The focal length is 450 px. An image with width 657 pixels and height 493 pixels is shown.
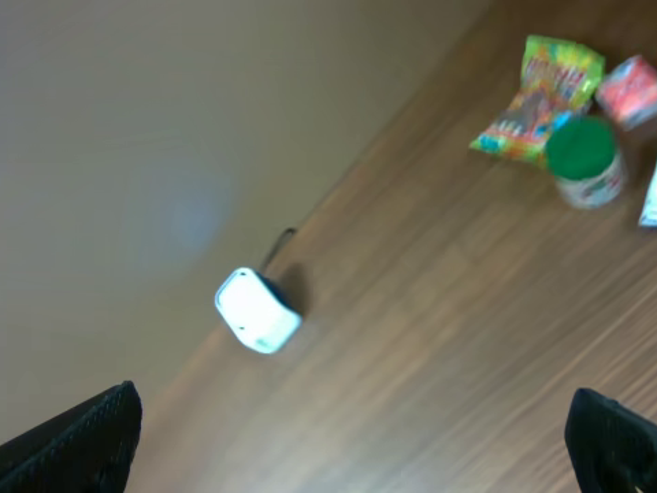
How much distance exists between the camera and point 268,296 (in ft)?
2.367

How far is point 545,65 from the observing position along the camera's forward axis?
0.577 m

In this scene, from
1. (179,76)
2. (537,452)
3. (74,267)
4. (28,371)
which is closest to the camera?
(537,452)

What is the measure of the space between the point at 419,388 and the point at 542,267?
210 millimetres

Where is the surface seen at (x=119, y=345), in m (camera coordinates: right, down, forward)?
(-0.383, 0.183, 0.838)

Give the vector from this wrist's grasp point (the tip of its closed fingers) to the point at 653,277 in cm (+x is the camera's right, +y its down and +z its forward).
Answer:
(32.3, -0.3, 33.2)

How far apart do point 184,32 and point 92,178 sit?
0.243m

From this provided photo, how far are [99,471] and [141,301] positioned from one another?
77.6 cm

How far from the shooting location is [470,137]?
659mm

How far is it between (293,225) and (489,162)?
0.375 metres

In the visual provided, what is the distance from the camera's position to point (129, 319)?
0.814m

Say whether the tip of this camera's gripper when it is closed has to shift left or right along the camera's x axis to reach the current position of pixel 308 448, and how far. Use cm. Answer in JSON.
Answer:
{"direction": "left", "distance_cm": 3.2}

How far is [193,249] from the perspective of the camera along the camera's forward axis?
785 millimetres

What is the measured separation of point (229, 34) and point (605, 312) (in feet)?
1.890

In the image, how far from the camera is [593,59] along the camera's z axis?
0.524 m

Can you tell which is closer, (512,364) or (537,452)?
(537,452)

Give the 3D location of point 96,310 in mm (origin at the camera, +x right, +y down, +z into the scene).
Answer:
(-393, 108, 776)

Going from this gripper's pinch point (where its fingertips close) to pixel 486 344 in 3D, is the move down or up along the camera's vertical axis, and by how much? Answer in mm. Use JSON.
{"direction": "down", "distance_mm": 81}

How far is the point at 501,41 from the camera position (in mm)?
695

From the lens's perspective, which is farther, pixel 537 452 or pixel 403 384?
pixel 403 384

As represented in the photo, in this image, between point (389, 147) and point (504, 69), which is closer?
point (504, 69)

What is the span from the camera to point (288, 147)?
741 millimetres

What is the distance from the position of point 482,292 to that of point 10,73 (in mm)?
624

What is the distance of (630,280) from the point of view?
0.440 meters

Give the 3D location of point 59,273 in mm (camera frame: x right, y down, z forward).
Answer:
(-417, 41, 712)

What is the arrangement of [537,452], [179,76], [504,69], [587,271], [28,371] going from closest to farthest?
[537,452], [587,271], [179,76], [504,69], [28,371]

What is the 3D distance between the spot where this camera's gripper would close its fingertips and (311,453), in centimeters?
58.7
